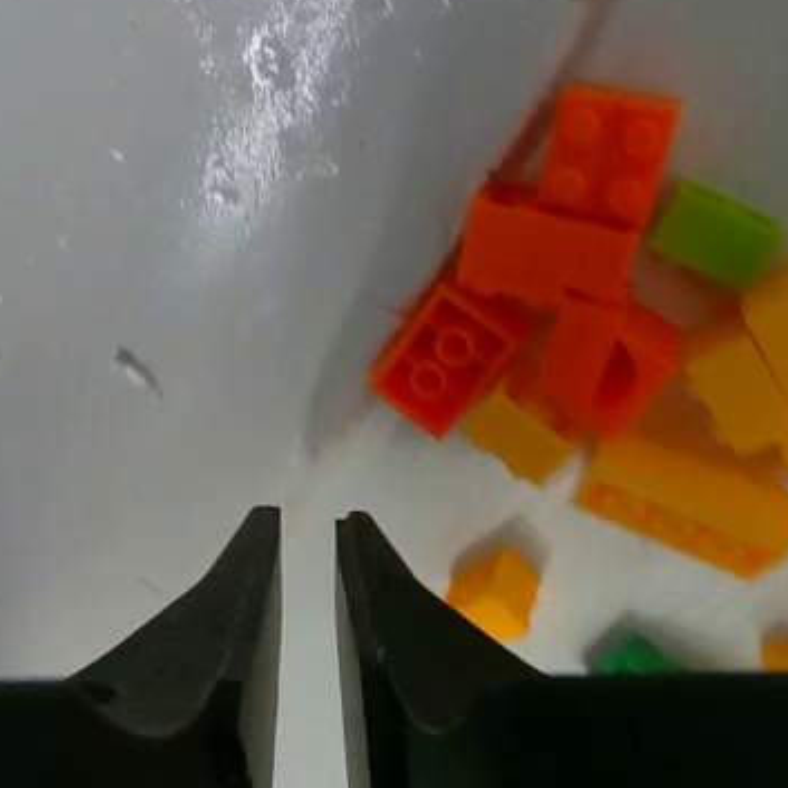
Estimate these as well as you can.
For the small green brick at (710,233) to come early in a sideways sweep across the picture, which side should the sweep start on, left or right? right
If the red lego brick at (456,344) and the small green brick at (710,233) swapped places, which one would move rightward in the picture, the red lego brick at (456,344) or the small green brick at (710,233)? the red lego brick
